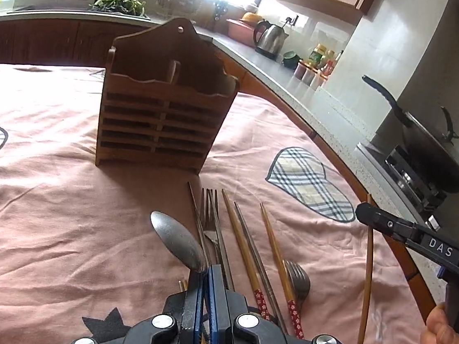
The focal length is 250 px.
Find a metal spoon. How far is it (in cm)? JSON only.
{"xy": [178, 241], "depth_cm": 11.2}
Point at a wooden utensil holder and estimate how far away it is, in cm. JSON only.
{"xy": [161, 119], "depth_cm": 26.8}
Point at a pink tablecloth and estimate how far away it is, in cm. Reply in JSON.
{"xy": [30, 251], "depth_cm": 18.1}
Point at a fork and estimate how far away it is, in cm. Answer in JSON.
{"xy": [211, 209], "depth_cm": 30.0}
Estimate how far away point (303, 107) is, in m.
0.651
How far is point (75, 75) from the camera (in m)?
0.437
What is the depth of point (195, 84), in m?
0.290
